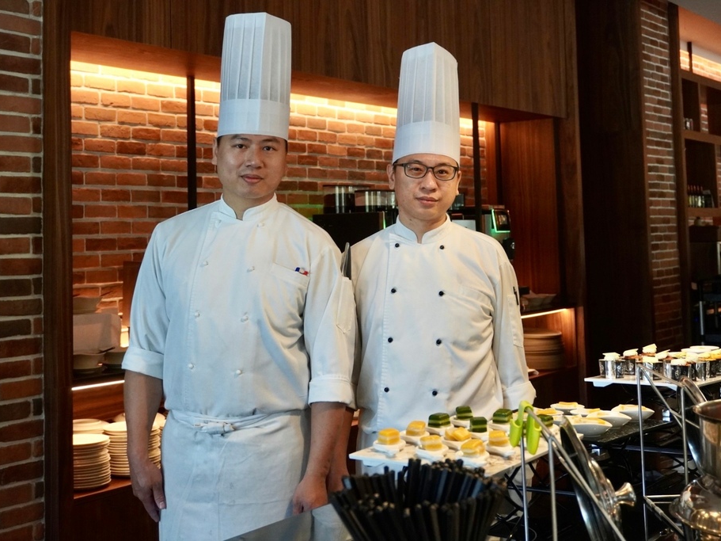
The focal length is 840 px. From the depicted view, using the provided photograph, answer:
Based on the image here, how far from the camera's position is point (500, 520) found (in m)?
1.86

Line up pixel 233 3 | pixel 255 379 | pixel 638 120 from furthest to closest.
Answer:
pixel 638 120 → pixel 233 3 → pixel 255 379

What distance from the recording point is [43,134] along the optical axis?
2870mm

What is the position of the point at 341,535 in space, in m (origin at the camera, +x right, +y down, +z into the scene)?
(-0.04, 0.50, 1.57)

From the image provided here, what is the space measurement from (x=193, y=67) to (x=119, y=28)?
557 mm

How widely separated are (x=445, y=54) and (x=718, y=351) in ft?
5.04

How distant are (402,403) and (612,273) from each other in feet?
14.1

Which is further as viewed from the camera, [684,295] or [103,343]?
[684,295]

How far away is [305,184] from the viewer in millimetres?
4597

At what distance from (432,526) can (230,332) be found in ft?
3.98

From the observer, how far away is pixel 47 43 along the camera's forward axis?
288cm

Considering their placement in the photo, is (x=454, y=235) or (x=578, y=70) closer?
(x=454, y=235)

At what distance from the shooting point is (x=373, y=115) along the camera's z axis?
5.03m

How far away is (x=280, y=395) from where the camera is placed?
2244 mm

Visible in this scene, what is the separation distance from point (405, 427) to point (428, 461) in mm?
884

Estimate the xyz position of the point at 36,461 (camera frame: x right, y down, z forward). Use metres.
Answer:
(-1.10, 0.65, 2.86)

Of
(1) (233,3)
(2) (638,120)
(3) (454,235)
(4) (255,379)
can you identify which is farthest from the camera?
(2) (638,120)

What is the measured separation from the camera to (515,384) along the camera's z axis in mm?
2655

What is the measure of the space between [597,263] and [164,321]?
188 inches

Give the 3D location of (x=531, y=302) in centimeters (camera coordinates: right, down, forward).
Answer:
(107, 20, 523)

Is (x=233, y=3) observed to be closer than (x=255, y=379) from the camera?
No

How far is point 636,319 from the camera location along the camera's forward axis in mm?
6347

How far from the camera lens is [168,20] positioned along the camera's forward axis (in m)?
3.34
